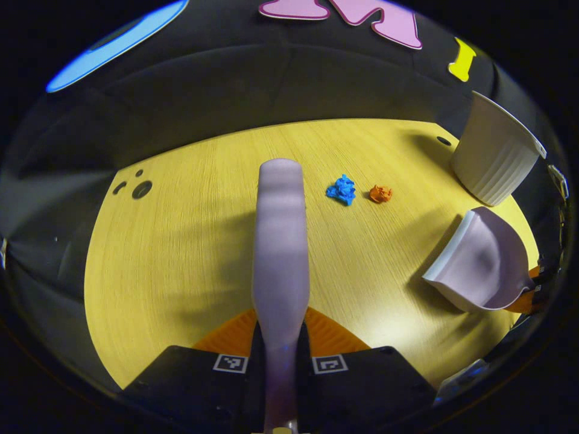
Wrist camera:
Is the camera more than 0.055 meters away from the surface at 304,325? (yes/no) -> yes
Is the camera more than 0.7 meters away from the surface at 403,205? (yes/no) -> no
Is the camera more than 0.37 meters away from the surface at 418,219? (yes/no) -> no
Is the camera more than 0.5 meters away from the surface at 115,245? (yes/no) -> no
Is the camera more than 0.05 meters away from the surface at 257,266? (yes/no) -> yes
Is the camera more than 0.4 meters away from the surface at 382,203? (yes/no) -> no
